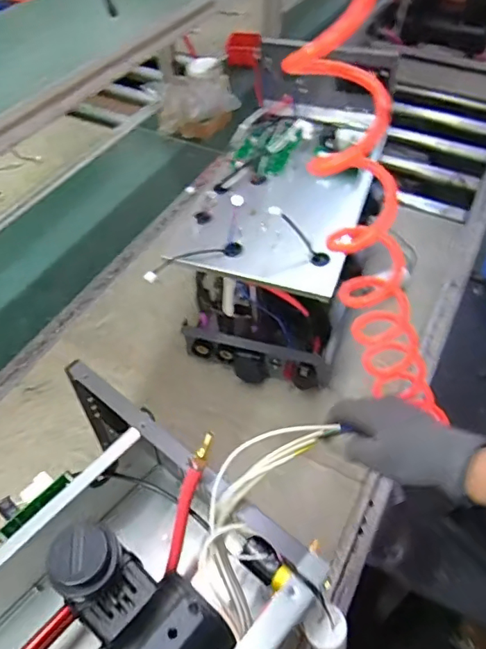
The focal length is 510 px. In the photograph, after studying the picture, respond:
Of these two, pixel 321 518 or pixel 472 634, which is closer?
pixel 321 518

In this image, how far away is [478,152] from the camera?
1.393 m

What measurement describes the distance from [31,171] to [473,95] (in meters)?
1.344

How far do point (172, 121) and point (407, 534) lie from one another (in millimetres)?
1159

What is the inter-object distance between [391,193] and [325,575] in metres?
0.343

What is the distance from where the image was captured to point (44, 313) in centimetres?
100.2

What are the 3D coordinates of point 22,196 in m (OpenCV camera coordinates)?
(-0.551, -0.319, 1.277)

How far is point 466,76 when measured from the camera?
1.630 m

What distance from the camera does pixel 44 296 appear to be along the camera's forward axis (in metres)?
1.002

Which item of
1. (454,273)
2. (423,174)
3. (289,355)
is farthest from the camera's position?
(423,174)

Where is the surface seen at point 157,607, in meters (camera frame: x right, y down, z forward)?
(-0.079, 0.262, 0.472)

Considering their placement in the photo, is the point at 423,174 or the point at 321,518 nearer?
the point at 321,518

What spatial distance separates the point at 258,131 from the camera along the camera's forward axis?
2.998 ft

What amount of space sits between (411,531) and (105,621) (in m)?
0.419

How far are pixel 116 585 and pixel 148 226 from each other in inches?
32.68

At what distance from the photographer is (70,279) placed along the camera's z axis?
103.1cm

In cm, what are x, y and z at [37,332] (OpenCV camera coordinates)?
(-39.6, 1.5, 98.4)

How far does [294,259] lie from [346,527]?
393mm

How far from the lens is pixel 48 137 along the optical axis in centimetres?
137.8

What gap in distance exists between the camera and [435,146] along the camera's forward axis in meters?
1.440

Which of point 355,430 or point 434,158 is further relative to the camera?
point 434,158

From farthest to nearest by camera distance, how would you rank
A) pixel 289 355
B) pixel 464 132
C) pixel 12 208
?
pixel 464 132 → pixel 12 208 → pixel 289 355

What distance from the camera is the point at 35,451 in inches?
32.05
